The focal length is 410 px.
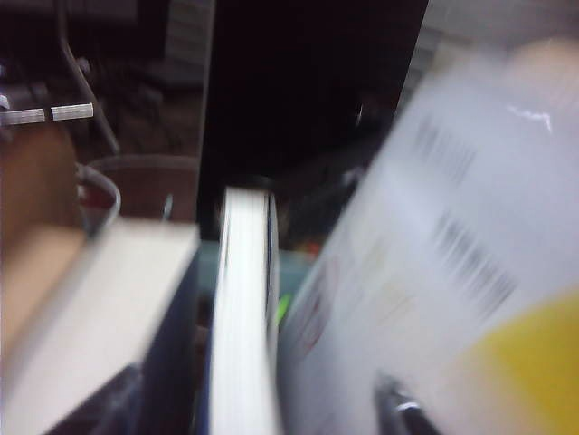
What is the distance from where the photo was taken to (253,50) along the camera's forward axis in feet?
1.332

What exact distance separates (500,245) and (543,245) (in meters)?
0.013

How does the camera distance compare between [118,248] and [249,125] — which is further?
[249,125]

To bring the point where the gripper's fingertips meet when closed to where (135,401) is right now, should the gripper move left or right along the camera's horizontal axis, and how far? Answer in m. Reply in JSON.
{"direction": "left", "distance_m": 0.027}

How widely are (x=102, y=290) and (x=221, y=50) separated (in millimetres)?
270

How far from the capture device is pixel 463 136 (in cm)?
16.7

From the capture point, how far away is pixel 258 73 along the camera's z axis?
42.6 centimetres

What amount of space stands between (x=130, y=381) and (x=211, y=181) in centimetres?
34.7

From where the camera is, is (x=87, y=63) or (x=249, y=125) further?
(x=87, y=63)

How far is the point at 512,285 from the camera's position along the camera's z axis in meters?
0.118

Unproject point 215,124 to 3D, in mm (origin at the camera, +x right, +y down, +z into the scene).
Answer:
(-79, -91, 396)

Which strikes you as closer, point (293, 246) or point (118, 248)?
point (118, 248)

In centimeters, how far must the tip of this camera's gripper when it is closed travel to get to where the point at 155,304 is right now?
8.2

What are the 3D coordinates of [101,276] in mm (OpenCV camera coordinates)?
(-80, 24, 169)

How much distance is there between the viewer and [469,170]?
154mm

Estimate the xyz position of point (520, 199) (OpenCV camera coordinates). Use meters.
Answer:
(0.070, -0.006, 0.130)

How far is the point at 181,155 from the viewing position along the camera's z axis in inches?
35.80

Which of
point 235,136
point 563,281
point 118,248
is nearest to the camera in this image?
point 563,281

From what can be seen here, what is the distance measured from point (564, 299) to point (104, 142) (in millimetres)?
907

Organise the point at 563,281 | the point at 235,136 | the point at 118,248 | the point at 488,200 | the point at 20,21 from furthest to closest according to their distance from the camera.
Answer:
1. the point at 20,21
2. the point at 235,136
3. the point at 118,248
4. the point at 488,200
5. the point at 563,281

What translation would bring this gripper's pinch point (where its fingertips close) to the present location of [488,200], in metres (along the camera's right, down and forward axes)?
(0.074, -0.044, 0.045)

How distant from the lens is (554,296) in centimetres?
10.7

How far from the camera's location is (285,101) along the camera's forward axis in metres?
0.486

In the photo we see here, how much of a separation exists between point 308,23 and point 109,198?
0.421 metres

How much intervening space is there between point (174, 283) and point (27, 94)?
0.776 metres

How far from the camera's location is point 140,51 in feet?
3.179
